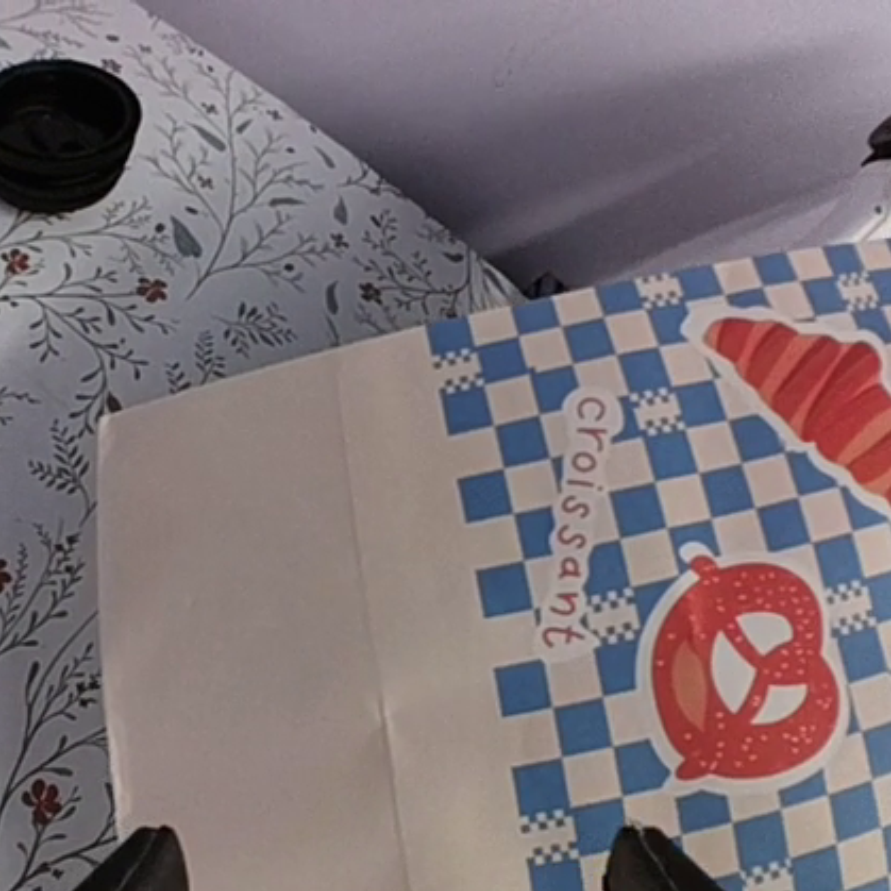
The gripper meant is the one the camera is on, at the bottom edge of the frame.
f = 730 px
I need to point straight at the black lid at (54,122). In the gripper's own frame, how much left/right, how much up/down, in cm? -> 18.4 cm to the left, then 13.1 cm up
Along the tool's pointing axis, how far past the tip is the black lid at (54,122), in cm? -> around 31.4 cm
